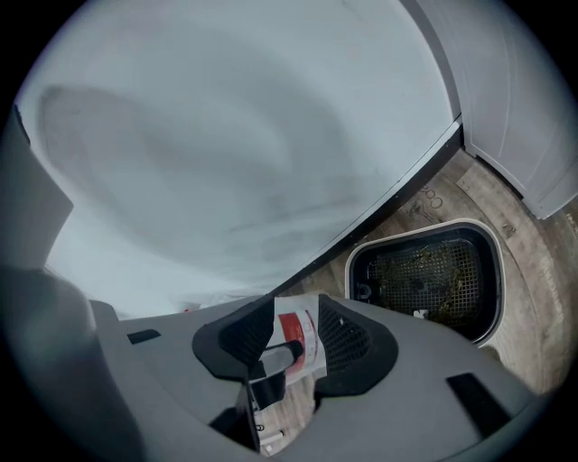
Tell me how far into the scene the white wall at <226, 135> sits, measured from the camera. I need it in cm.
15.0 centimeters
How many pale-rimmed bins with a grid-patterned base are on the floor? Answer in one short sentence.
There is one such bin.
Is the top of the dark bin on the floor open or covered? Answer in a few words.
Open, with no lid
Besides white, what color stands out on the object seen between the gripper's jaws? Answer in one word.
Red
From this vantage point, how far off is pixel <288, 228> (cm)?
33.2 centimeters
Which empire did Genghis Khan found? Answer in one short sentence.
Genghis Khan founded the Mongol Empire.
